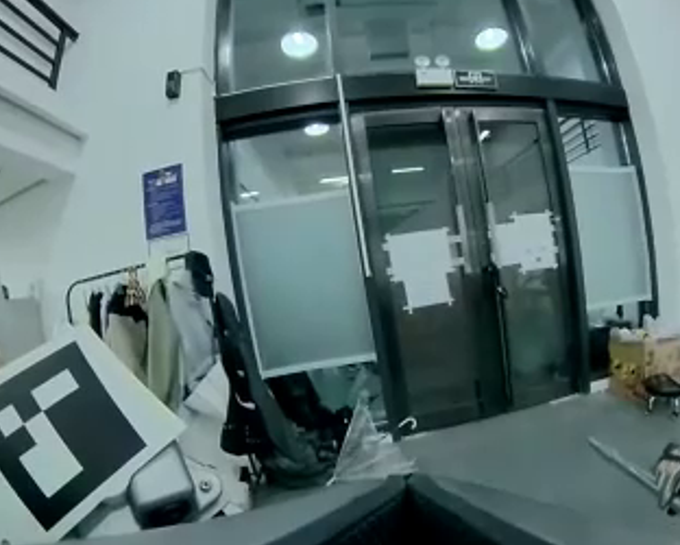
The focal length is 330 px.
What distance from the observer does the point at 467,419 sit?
7.189ft

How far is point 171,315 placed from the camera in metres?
1.613

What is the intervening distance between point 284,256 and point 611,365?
2716mm

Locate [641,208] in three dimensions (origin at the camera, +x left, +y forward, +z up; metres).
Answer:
(-2.630, 2.185, 0.663)

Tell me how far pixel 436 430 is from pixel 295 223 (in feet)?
5.991

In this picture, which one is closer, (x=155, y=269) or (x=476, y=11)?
(x=155, y=269)

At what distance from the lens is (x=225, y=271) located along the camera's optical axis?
7.271 feet

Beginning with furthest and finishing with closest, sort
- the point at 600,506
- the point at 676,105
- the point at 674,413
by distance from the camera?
1. the point at 676,105
2. the point at 674,413
3. the point at 600,506

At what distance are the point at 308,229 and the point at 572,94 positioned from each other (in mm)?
2432

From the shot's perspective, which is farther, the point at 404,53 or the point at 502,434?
the point at 404,53

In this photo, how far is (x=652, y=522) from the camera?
29.76 inches

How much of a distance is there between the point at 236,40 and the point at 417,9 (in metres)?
1.492

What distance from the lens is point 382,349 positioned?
2.219 meters

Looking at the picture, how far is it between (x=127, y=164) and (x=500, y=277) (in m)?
2.744

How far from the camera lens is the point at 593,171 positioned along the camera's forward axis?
224.4cm

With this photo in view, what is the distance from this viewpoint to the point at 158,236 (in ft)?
6.811

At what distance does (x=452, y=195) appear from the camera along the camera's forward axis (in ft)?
7.456

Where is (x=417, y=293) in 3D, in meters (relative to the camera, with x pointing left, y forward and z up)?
(-0.538, 2.256, -0.141)

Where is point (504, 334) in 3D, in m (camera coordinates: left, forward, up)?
(-1.203, 2.190, -0.448)

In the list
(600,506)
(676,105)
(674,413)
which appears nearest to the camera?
(600,506)

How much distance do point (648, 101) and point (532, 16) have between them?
51.69 inches

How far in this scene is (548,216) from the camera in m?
2.224

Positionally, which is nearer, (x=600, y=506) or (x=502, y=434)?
(x=600, y=506)
